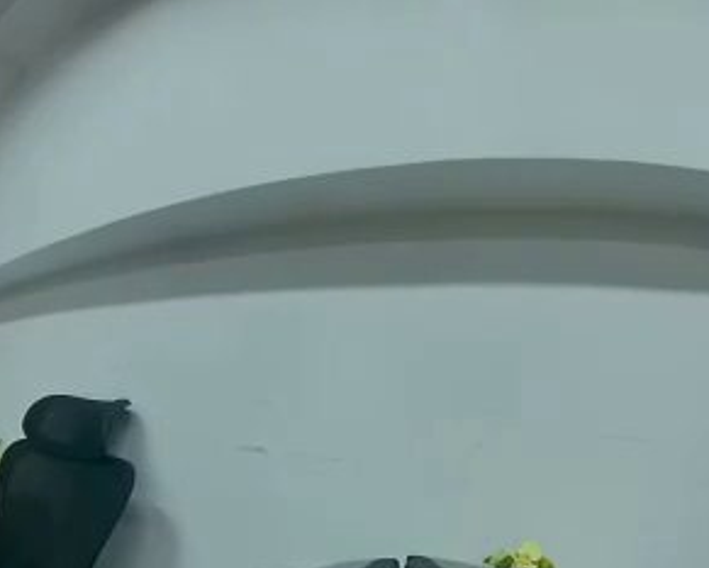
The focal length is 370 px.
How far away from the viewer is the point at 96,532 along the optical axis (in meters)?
0.56

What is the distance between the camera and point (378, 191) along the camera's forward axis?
717mm

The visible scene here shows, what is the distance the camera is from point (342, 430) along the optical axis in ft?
2.16

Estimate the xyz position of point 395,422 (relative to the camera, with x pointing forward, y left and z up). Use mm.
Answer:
(629, -73, -250)

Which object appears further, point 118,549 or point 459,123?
point 118,549

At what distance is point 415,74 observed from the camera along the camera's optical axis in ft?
2.36

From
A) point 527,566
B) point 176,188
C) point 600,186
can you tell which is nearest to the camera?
point 527,566

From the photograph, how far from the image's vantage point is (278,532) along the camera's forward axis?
2.040 feet

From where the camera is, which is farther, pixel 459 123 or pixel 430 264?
pixel 430 264

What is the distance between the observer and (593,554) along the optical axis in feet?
1.40

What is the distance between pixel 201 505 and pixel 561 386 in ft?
2.60

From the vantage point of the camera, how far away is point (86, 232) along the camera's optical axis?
93.2 centimetres

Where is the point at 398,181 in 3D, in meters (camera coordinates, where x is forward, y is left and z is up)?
(0.681, -0.077, 0.188)

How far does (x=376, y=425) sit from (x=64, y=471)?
0.76 m

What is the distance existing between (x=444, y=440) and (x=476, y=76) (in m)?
0.68

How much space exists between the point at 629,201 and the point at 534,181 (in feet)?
0.63

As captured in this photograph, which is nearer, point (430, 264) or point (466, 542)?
point (466, 542)

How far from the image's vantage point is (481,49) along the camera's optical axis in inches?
27.50

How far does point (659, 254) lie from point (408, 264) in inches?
19.60

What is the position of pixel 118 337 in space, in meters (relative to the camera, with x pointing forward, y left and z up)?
(0.958, 0.663, -0.121)

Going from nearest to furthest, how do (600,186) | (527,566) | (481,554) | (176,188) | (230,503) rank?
(527,566)
(481,554)
(600,186)
(230,503)
(176,188)

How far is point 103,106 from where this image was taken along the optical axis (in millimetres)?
1195

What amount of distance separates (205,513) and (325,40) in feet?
3.67
